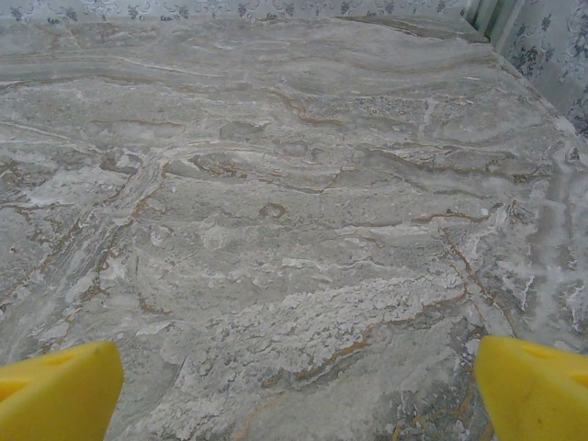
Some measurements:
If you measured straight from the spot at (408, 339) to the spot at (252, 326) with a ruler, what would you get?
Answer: Estimated: 71 millimeters.
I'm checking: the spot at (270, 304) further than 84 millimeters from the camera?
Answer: Yes
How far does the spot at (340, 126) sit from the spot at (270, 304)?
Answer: It comes to 147 millimeters.
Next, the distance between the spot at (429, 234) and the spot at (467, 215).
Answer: Estimated: 30 millimeters.
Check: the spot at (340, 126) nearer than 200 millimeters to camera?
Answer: No
